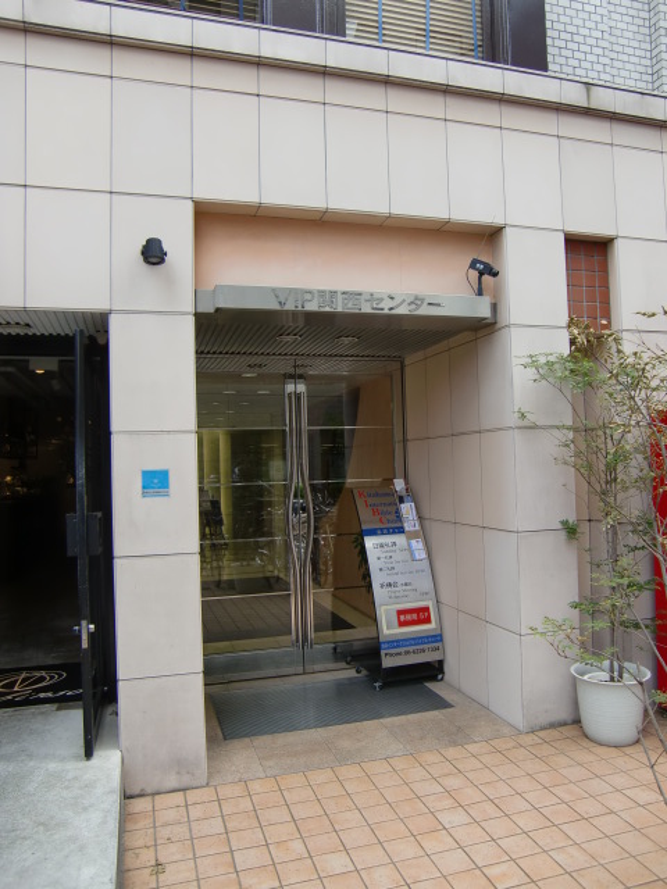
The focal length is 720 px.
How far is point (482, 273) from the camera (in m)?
4.251
